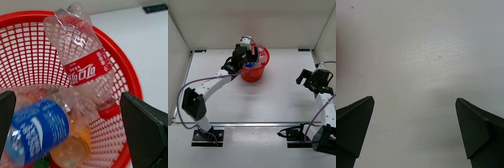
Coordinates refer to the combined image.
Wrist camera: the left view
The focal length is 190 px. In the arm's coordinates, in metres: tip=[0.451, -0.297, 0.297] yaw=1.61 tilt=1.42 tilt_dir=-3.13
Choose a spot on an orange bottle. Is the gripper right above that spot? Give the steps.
Orange bottle: pixel (72, 148)
Spot straight below the gripper: (54, 131)
Offset right in the picture ~ 0.036 m
Offset up in the picture ~ -0.009 m
Picture right, in the arm's axes = (cos(yaw), sin(yaw)) = (cos(1.61), sin(1.61)) = (-0.039, 0.999)
Picture up, in the arm's axes = (-sin(yaw), cos(yaw)) = (-0.999, -0.039)
Move = offset right * picture right + offset up * picture up = 0.036 * (-0.039, 0.999) + (-0.009) * (-0.999, -0.039) = (0.008, 0.036) m
New position = tip + move = (0.451, -0.297) + (0.008, 0.036) = (0.459, -0.261) m
Length of the move = sqrt(0.008**2 + 0.036**2) = 0.037 m
Lined up (within 0.02 m)? 0.037 >= 0.02, so no
